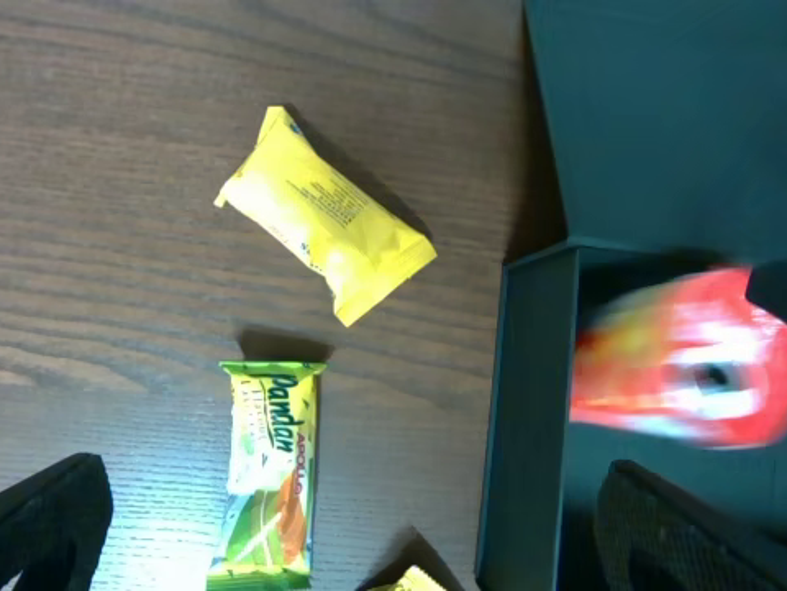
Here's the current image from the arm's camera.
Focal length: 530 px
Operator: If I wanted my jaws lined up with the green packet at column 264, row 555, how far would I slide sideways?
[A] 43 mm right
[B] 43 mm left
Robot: [B] 43 mm left
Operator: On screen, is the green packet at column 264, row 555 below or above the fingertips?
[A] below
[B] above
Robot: [A] below
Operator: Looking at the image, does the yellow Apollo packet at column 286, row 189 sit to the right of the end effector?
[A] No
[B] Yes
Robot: [A] No
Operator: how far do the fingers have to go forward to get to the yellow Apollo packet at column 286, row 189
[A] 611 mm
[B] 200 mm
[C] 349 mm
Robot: [B] 200 mm
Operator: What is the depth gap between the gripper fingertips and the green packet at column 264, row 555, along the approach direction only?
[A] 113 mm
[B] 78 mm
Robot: [A] 113 mm
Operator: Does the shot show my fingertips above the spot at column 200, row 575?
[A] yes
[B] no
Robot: [A] yes
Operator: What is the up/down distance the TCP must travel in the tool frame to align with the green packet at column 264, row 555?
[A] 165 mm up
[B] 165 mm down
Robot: [B] 165 mm down
